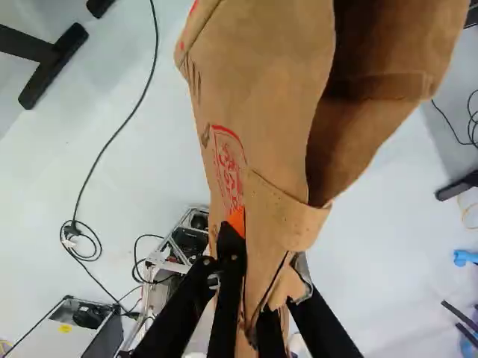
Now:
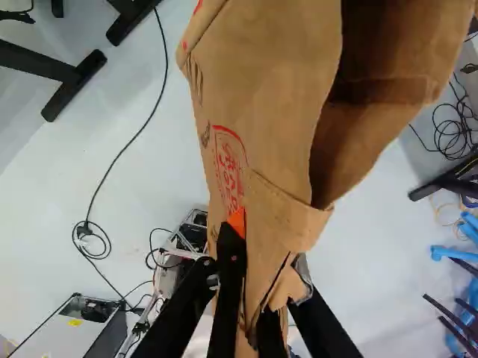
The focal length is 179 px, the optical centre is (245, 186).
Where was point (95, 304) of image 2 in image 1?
[87, 308]
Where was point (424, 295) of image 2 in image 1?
[442, 302]
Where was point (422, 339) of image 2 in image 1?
[435, 346]
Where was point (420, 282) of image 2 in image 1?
[440, 288]
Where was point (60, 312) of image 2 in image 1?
[50, 317]
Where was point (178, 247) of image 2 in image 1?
[168, 259]
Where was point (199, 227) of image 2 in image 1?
[195, 231]
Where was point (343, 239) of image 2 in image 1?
[359, 242]
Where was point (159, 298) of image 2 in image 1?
[148, 317]
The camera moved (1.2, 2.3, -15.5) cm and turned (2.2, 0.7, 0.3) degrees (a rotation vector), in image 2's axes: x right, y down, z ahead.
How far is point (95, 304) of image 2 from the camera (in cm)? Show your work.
In image 1: (87, 308)
Lens distortion: too large to triangulate
Depth by eye: about 146.6 cm
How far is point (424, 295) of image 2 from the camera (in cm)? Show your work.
In image 1: (442, 302)
Lens distortion: too large to triangulate
Depth by eye: about 148.2 cm
